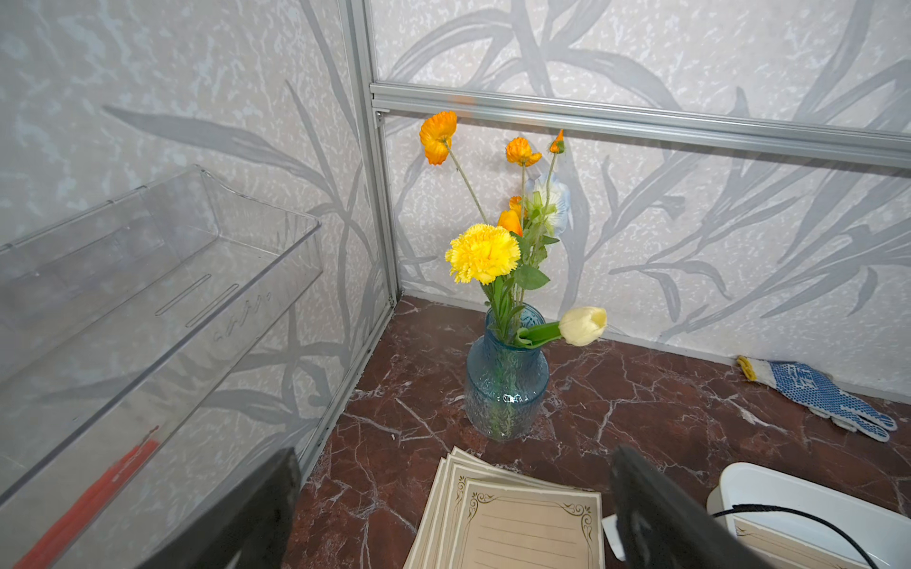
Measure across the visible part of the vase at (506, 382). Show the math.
Real size ≈ 11.3 cm
Opposite edges: (466, 364), (542, 398)
Size in pixels = sqrt((542 - 466)^2 + (398 - 364)^2) = 83 px
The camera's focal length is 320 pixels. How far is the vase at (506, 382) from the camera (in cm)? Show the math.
Depth = focal length * real size / size in pixels = 320 * 11.3 / 83 = 43.6 cm
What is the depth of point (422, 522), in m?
0.422
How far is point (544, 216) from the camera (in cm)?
48.7
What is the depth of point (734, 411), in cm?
54.9
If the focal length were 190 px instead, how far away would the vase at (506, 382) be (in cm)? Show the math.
Depth = focal length * real size / size in pixels = 190 * 11.3 / 83 = 25.9 cm
